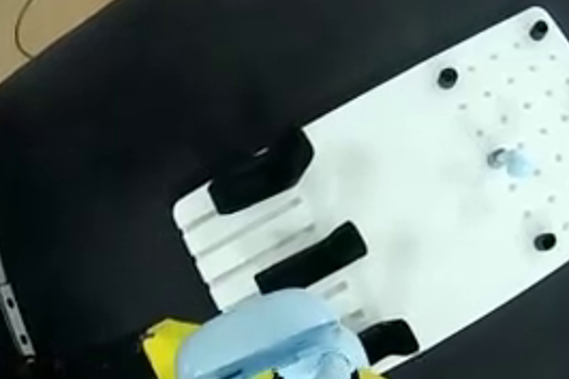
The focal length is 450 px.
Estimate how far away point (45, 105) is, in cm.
32.1
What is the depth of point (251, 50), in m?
0.304
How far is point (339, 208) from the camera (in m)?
0.278
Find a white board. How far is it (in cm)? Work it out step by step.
Pixel: (450, 225)
Edges: (354, 101), (479, 318)
Span in the image = √((479 − 354)² + (318 − 101)²) = 250 px
Physical span ≈ 15.7 cm
Depth = focal length × physical span / span in the image = 450 × 15.7 / 250 = 28.3 cm
